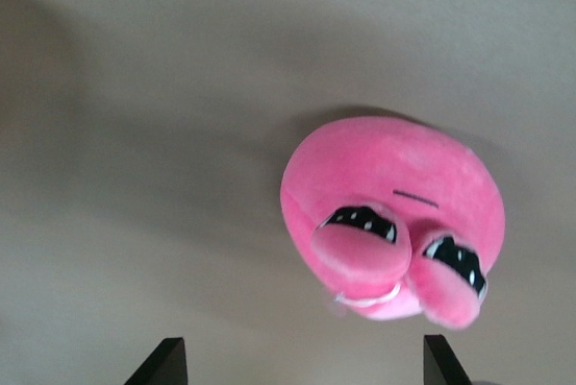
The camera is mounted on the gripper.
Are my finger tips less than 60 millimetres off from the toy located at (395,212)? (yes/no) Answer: no
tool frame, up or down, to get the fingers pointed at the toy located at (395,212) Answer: up
